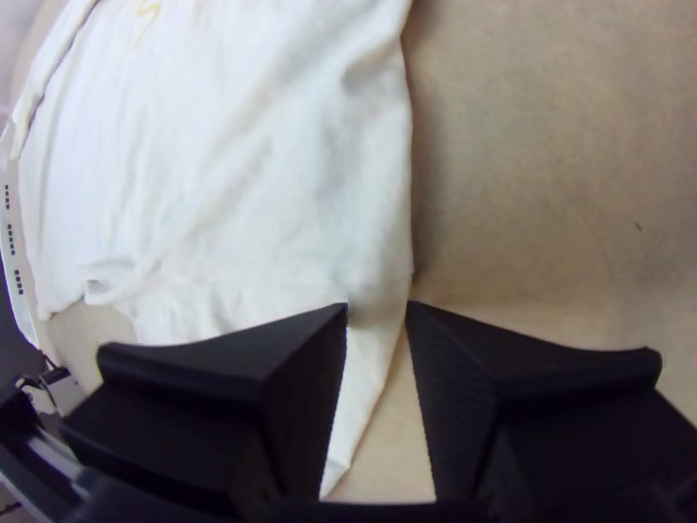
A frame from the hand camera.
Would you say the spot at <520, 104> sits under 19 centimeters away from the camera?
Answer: yes
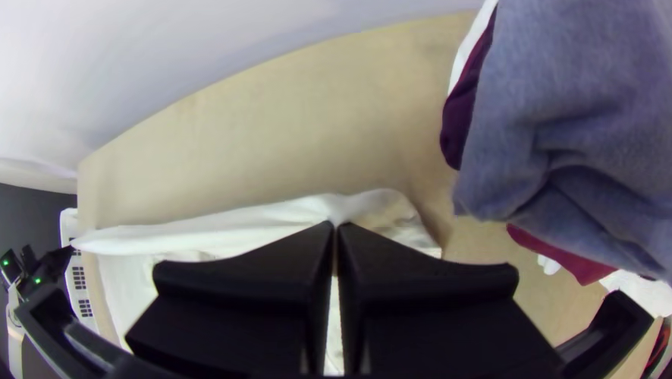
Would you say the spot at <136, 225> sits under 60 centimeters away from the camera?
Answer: yes
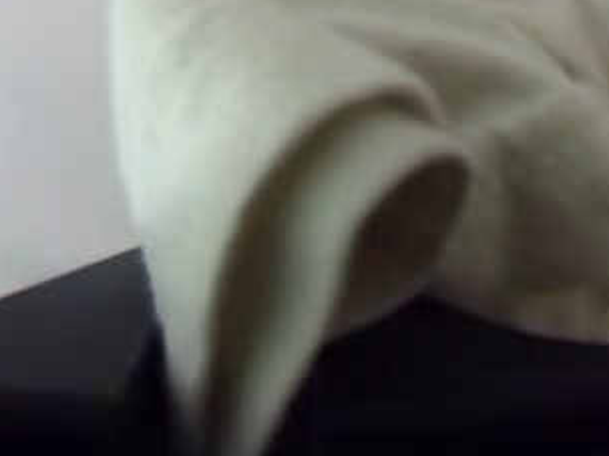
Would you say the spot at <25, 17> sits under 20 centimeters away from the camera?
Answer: no
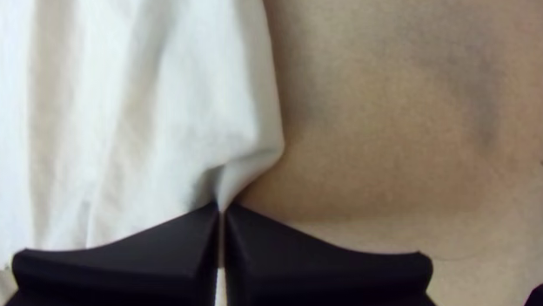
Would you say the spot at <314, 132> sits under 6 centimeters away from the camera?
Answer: no
